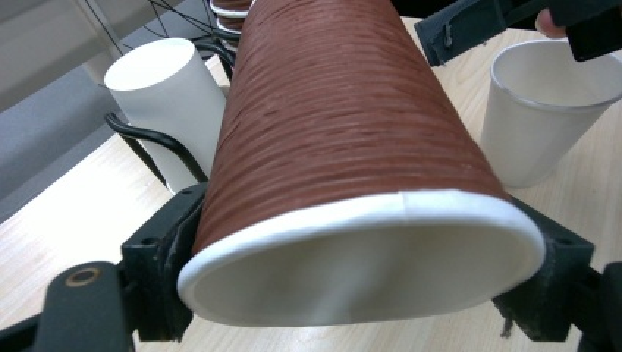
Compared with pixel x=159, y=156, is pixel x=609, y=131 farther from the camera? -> Yes
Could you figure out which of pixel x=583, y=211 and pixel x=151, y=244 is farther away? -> pixel x=583, y=211
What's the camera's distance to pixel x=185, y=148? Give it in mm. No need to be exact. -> 177
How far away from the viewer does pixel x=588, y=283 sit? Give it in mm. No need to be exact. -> 58
